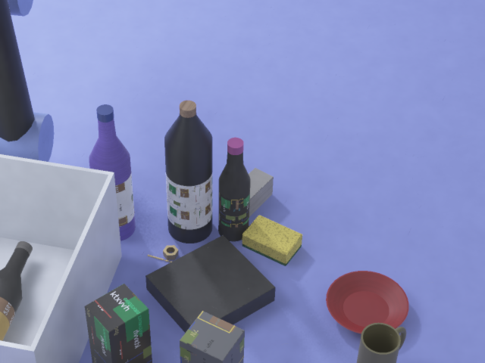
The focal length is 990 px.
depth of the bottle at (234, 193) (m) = 1.84
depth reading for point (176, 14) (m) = 2.50
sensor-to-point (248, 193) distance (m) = 1.86
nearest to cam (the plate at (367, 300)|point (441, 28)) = plate at (367, 300)
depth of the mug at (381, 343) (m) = 1.69
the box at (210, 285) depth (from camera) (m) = 1.80
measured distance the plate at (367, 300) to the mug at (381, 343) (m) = 0.14
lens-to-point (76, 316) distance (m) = 1.66
